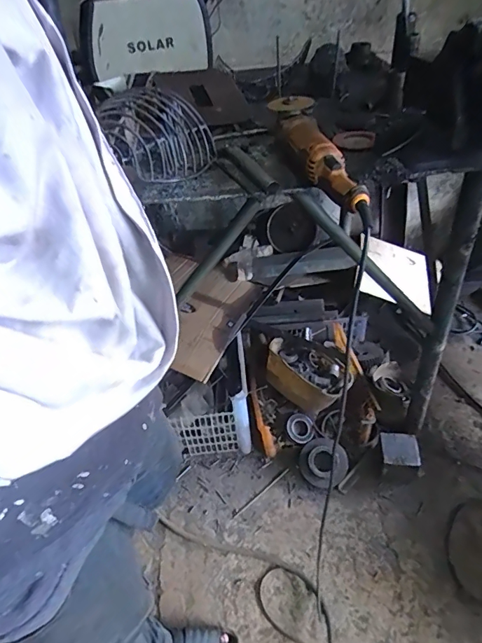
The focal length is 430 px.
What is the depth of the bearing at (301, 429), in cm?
132.9
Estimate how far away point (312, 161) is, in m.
0.674
